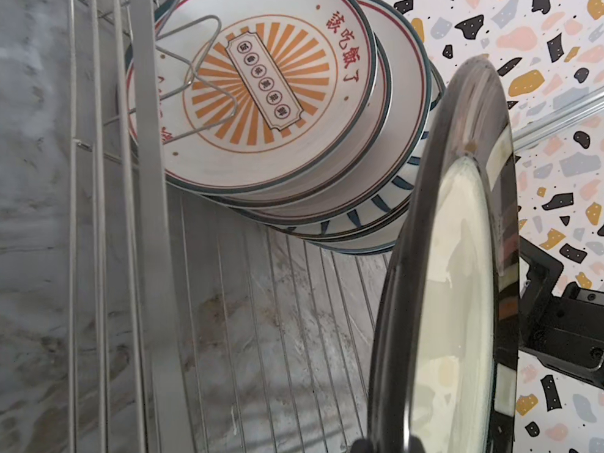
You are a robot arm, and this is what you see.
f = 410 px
As for point (x=500, y=216) and point (x=307, y=156), the farther away is point (x=307, y=156).
Checking point (x=316, y=444) against point (x=51, y=150), the farther from the camera turns out to be point (x=316, y=444).
Of point (x=500, y=214) and point (x=208, y=2), the more distant from the viewpoint is point (x=208, y=2).
Point (x=316, y=444) and point (x=500, y=214) sit about 25.1 centimetres from each other.
Point (x=316, y=195) lies at roughly 29.2 centimetres from the camera.
